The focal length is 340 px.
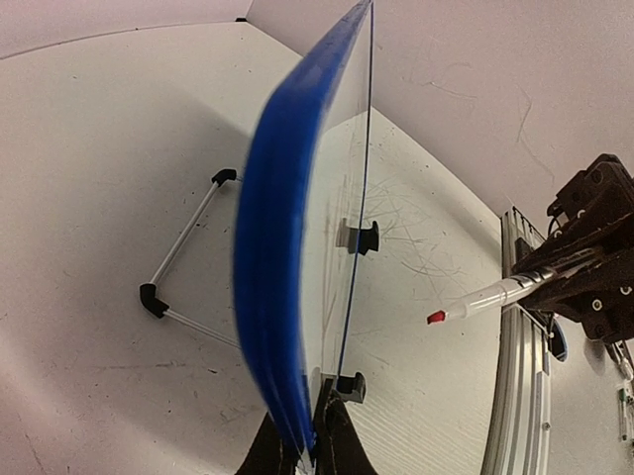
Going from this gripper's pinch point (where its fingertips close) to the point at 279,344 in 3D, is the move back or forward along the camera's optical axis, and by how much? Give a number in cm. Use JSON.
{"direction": "back", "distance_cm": 5.3}

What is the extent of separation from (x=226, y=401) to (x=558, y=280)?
0.658 ft

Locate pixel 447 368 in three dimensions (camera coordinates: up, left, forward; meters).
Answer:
(-0.138, -0.139, 0.301)

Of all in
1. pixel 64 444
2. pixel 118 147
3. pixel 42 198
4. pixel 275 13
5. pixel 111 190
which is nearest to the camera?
pixel 64 444

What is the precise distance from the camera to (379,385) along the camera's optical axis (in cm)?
25.6

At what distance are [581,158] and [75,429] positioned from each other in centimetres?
80.6

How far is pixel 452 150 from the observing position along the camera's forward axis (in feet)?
2.088

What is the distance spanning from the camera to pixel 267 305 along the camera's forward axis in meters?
0.037

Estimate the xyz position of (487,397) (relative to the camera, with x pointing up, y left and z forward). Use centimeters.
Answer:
(-18.0, -19.4, 29.9)

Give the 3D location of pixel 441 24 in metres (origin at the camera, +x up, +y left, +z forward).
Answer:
(0.396, -0.254, 0.527)

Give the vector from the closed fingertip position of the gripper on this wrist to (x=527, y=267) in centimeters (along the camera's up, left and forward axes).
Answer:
(3.6, -9.7, 3.5)

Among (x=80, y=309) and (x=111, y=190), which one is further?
(x=111, y=190)

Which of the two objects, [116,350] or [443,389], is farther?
[443,389]

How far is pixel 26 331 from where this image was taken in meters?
0.154

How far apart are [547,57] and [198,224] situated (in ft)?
2.119

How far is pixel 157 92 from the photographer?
358 mm

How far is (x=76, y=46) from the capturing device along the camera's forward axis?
343mm

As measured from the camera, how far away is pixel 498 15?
1.524ft

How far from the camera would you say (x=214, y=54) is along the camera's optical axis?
1.588ft

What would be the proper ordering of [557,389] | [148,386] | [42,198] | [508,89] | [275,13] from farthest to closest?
[275,13] > [508,89] > [557,389] > [42,198] > [148,386]

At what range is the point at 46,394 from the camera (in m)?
0.140

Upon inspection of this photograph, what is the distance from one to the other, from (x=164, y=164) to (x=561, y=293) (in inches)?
12.54

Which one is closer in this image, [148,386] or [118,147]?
[148,386]

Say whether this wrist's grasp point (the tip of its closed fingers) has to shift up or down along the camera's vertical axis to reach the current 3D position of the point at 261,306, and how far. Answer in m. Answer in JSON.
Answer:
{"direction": "up", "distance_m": 0.043}

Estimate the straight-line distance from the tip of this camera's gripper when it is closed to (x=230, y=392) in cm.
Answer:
13.1

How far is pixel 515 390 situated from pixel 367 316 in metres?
0.213

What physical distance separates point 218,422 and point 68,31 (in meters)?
0.553
